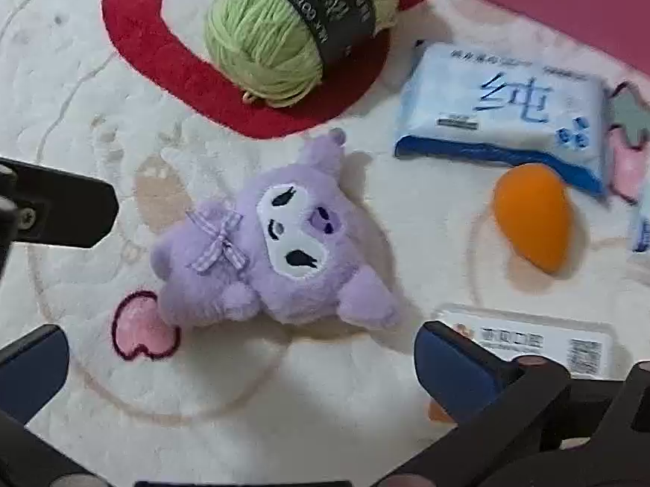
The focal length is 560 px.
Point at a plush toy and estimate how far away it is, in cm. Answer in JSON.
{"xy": [279, 252], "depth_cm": 25.5}
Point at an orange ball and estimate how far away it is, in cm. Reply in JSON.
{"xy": [532, 211], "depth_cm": 24.3}
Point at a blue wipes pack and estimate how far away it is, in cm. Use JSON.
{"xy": [482, 106], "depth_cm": 27.5}
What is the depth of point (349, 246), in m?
0.25
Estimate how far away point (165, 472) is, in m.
0.25
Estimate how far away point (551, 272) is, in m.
0.25
